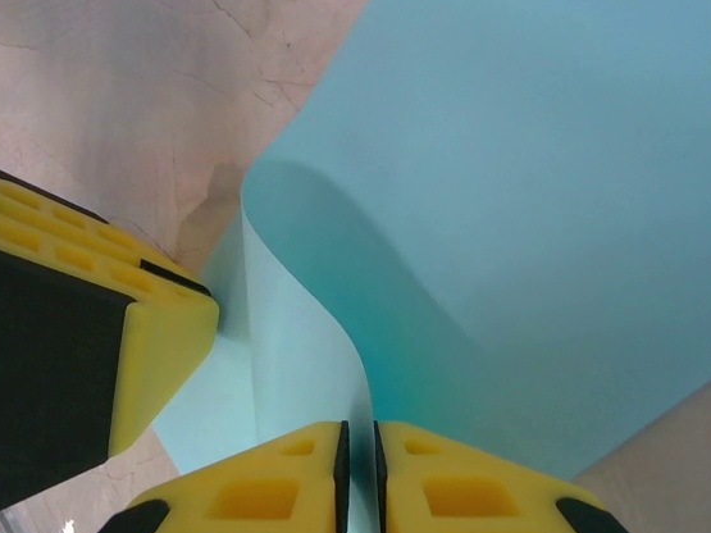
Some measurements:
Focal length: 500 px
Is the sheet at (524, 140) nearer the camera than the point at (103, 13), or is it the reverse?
The sheet at (524, 140).

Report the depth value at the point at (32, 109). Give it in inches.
Roughly 7.4 inches.

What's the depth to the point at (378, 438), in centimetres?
Roughly 8.2 centimetres.

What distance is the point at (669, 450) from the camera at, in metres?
Roughly 0.083 metres.

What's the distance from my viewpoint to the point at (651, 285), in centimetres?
Roughly 8.3 centimetres.

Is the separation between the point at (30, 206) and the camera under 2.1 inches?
No.

